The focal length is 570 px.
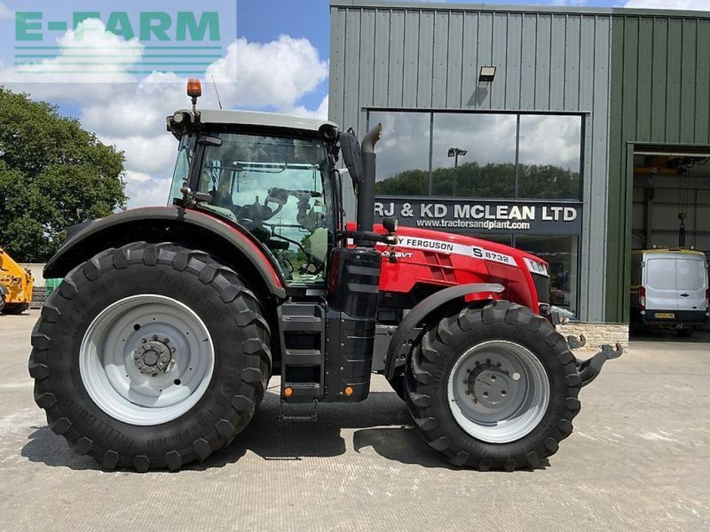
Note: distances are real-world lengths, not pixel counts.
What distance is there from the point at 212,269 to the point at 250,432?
162 cm

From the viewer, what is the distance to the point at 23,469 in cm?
372

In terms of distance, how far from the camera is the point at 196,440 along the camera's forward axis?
364cm

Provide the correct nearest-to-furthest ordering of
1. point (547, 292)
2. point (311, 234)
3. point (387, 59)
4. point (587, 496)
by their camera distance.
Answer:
point (587, 496), point (311, 234), point (547, 292), point (387, 59)

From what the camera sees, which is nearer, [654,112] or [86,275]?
[86,275]

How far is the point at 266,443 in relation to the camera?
14.3 feet

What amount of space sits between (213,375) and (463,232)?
8289 millimetres

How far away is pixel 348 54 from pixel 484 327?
8483 millimetres

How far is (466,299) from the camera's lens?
14.6 feet

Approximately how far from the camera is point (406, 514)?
3.18 m

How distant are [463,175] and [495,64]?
227 cm

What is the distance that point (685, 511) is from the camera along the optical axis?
3357 millimetres

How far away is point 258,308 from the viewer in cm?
378

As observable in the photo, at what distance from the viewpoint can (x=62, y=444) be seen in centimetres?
421

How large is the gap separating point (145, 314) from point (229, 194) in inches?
41.4

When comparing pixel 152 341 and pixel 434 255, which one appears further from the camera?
pixel 434 255

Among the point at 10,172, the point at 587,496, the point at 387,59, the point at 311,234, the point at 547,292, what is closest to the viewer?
the point at 587,496

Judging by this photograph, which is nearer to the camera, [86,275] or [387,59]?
[86,275]

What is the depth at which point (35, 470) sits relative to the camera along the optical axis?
3.71 meters

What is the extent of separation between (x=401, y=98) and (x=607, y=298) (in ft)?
18.6

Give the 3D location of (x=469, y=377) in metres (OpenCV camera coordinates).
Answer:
(0.83, 0.80, 4.08)

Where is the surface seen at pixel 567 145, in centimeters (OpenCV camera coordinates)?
(426, -242, 1134)

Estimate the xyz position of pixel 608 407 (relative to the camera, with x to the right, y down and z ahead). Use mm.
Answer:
(2735, 1525, 6113)
